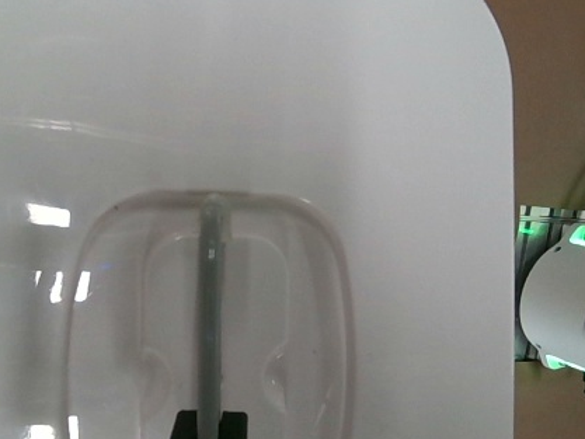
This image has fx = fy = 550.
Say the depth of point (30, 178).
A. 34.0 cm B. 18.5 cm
B

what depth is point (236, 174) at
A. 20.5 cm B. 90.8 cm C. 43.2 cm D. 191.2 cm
A

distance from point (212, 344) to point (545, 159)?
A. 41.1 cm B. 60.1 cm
B

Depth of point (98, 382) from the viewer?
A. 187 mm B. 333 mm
A

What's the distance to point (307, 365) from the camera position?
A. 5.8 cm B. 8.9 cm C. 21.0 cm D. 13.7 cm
C

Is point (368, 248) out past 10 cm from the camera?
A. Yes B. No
A

